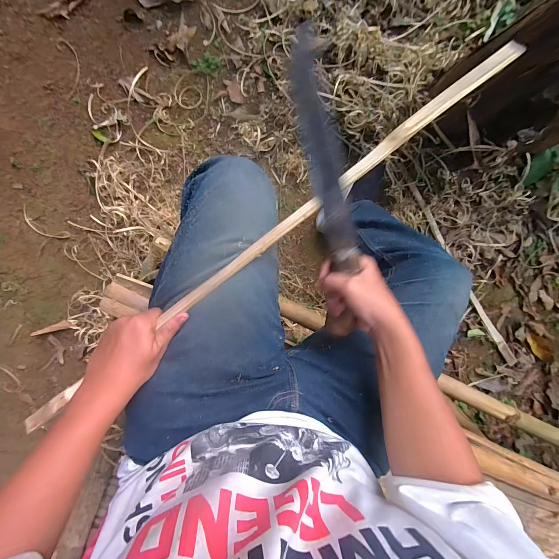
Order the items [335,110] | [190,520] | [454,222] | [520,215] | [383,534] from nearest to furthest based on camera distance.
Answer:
[190,520] → [383,534] → [335,110] → [454,222] → [520,215]

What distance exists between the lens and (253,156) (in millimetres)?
882

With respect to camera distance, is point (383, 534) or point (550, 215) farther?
point (550, 215)

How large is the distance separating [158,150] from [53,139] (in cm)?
31.7

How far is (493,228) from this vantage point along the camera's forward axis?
3.393 feet

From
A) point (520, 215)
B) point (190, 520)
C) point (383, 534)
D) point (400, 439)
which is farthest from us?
point (520, 215)

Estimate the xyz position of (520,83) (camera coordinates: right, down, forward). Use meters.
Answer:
(0.432, -0.354, 0.550)

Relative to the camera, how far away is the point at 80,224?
87.9 cm

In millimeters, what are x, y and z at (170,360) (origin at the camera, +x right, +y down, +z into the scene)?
(-135, 99, 342)

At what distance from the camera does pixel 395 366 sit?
13.59 inches

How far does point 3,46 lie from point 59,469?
116.2cm

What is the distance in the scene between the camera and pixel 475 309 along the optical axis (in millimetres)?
1087

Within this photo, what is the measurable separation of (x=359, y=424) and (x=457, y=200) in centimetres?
86.1

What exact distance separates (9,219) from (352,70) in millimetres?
1099

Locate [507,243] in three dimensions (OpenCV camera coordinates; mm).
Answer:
(790, -125, 1048)

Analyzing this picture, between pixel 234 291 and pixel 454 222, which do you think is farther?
pixel 454 222

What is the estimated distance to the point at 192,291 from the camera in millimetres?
354

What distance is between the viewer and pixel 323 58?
2.558 ft

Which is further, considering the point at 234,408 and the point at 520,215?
the point at 520,215

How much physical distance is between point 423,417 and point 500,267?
988 millimetres

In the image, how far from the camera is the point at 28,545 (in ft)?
0.78

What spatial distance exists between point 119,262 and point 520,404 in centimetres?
159.8

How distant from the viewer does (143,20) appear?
818 mm
